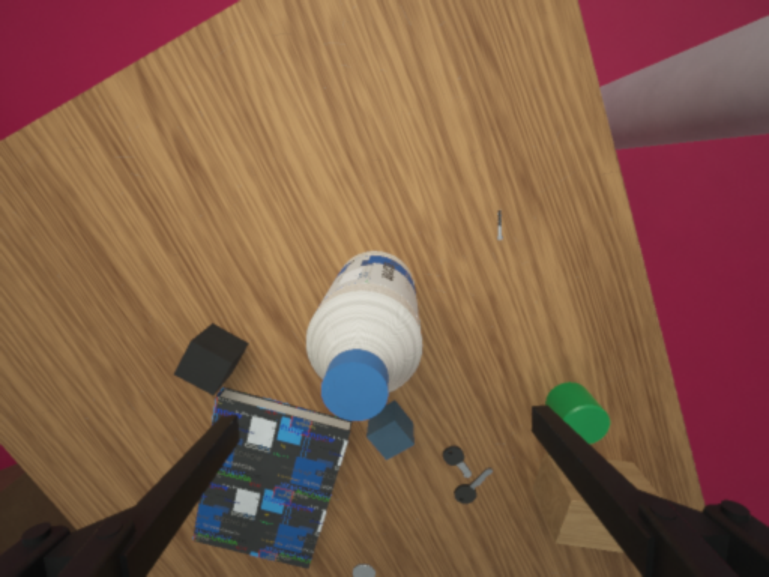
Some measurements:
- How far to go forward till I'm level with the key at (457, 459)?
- approx. 0.200 m
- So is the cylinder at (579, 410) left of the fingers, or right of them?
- right
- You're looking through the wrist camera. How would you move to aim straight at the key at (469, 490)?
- right by 0.085 m, down by 0.181 m
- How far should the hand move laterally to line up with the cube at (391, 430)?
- right by 0.007 m
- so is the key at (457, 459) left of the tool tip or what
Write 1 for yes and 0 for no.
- 0
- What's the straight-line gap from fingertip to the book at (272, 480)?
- approx. 0.280 m
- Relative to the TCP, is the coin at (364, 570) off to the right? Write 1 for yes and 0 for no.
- 0
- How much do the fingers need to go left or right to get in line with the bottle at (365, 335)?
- left by 0.009 m
